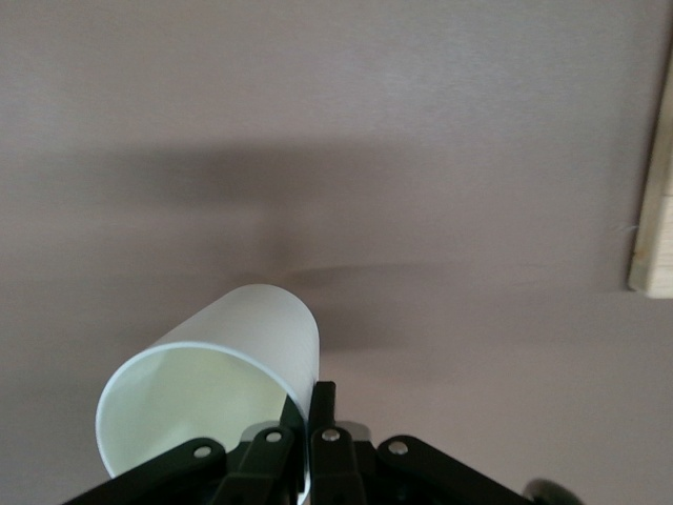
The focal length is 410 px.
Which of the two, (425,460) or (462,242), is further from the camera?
(462,242)

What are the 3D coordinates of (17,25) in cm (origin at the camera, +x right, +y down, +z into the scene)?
(-15.2, -10.8, 19.1)

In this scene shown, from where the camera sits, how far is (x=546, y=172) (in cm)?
20.7

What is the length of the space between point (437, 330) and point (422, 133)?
110 millimetres

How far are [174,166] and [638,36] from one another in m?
0.233

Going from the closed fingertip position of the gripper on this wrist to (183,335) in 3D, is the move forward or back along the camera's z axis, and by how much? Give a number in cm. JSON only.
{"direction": "back", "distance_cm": 3.1}

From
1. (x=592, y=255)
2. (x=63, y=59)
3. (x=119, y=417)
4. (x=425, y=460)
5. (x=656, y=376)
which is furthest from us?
(x=656, y=376)

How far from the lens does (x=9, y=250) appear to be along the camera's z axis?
22.4 centimetres

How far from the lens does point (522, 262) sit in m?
0.222

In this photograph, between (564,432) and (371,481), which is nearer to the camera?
(371,481)

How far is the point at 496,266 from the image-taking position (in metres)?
0.223

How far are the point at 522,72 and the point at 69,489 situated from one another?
37.4cm

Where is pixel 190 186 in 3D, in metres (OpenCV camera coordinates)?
(-0.077, -0.035, 0.212)

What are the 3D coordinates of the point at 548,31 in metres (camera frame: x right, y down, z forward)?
(0.098, -0.104, 0.189)

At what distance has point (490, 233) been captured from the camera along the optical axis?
0.713ft

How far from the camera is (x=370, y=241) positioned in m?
0.220

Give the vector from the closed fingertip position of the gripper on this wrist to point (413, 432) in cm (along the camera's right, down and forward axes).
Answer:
(5.8, 5.3, 9.2)

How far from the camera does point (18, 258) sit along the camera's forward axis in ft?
0.739

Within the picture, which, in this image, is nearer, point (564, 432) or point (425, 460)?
point (425, 460)

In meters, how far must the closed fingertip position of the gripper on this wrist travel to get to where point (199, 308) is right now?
0.102

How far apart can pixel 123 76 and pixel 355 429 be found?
20.6cm

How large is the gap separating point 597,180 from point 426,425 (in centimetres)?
17.2

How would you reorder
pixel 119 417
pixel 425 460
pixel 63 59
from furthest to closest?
pixel 63 59, pixel 119 417, pixel 425 460

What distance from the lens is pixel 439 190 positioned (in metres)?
0.211

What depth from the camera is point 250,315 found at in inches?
6.12

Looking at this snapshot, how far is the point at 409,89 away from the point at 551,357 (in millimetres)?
173

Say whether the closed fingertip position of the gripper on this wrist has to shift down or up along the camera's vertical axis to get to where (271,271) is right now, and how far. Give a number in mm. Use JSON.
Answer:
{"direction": "up", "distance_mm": 50}
